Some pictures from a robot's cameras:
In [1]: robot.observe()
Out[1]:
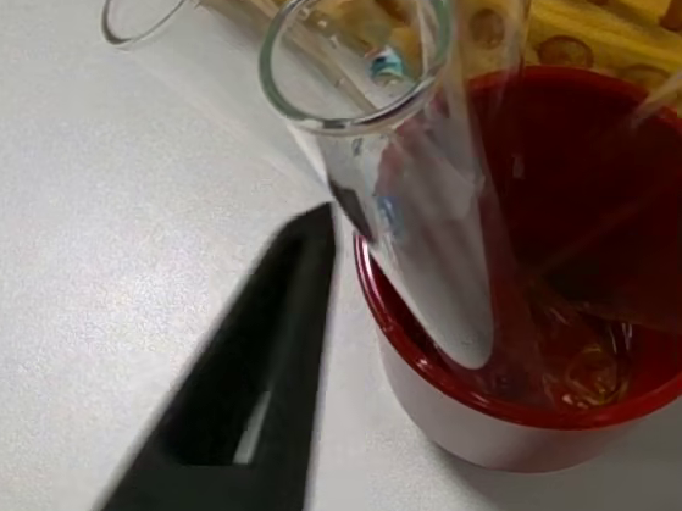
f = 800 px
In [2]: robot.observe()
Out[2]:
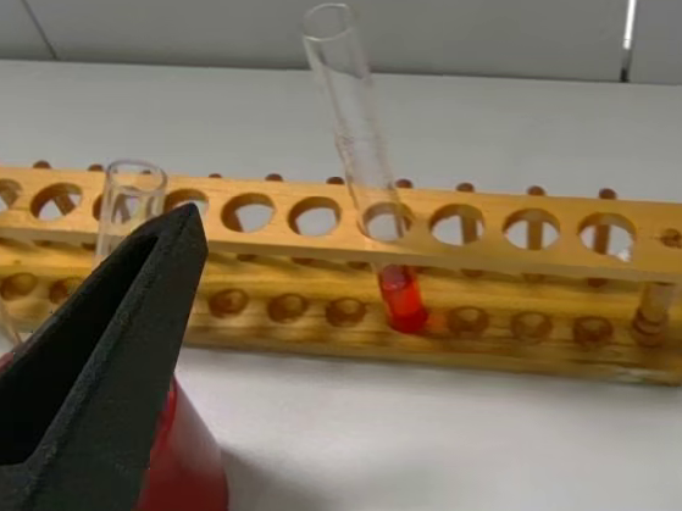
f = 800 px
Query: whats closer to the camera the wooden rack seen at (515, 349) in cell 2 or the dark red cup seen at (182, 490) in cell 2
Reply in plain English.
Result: The dark red cup is the nearer one.
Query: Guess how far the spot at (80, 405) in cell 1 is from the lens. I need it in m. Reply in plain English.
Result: Its depth is about 0.245 meters.
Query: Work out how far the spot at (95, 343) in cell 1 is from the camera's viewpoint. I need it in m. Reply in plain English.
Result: I'd estimate 0.253 meters.
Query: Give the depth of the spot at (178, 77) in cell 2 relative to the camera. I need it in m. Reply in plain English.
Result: 0.557 meters.
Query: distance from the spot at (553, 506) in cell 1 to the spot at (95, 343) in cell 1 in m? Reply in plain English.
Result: Roughly 0.144 meters.
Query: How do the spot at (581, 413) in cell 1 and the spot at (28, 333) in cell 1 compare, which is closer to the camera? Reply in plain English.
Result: The spot at (581, 413) in cell 1.
